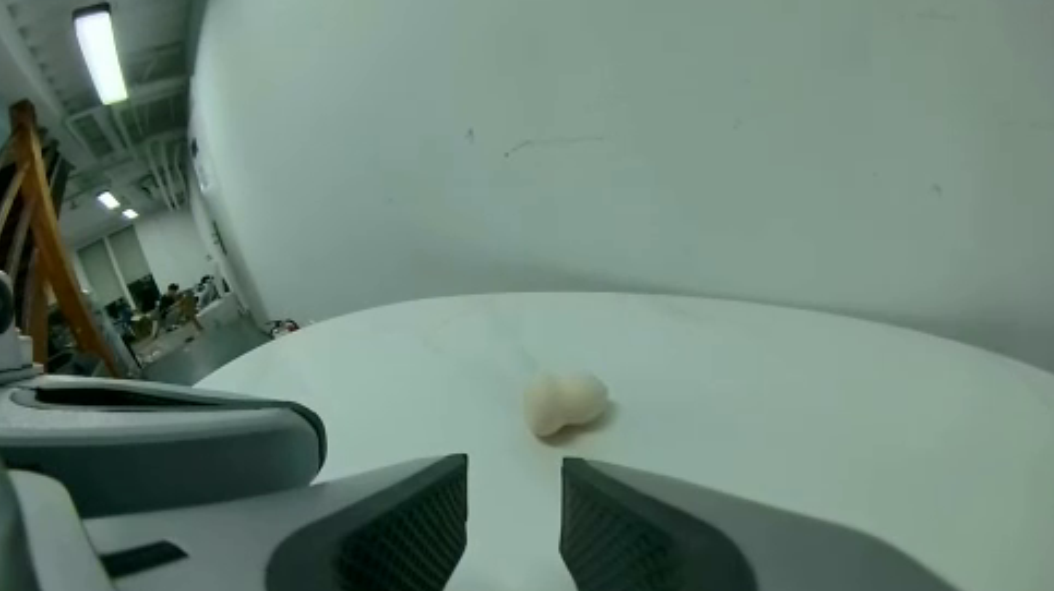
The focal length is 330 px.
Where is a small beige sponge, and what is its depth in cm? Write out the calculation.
Position in the image: (555, 400)
Opposite edges: (524, 406), (605, 406)
Span in the image = 605 - 524 = 81 px
Physical span: about 5.1 cm
Depth = focal length * physical span / span in the image = 330 * 5.1 / 81 = 20.8 cm
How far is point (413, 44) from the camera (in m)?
0.403
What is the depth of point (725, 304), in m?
0.296
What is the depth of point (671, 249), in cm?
32.6
